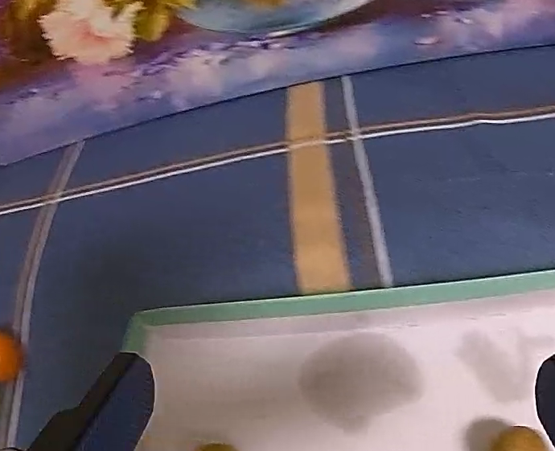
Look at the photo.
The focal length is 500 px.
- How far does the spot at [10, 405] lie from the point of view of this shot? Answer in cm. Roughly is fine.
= 27
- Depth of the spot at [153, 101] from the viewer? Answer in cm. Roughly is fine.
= 39
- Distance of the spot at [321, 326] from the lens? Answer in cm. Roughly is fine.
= 24
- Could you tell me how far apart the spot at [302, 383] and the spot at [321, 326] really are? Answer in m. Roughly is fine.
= 0.03
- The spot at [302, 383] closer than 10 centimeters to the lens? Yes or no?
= no
